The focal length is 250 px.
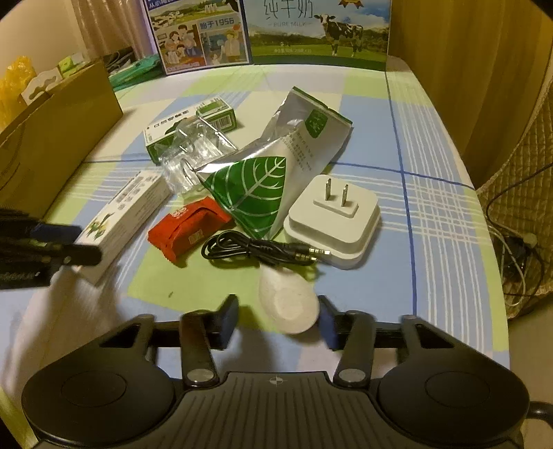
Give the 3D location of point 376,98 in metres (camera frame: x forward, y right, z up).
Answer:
(0.328, 0.154, 0.211)

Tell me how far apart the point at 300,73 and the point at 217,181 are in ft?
1.12

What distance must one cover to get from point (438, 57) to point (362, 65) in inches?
10.26

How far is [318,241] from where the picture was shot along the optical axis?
182mm

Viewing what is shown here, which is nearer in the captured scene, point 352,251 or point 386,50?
point 352,251

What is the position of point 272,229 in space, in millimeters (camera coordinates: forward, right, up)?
(203, -1, 8)

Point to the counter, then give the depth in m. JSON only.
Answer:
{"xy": [442, 241], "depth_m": 0.186}

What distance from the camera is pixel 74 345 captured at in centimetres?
16.1

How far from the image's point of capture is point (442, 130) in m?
0.28

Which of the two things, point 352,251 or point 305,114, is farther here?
point 305,114

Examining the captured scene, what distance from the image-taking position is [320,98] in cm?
33.6

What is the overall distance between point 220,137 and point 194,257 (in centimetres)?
12.9

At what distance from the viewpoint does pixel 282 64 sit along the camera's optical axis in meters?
0.44

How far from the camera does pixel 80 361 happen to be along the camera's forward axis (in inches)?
2.00

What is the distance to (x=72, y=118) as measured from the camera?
11.04 inches

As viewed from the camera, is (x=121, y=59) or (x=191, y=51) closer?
(x=191, y=51)

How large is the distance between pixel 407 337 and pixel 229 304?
79mm

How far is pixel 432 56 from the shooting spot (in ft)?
1.40
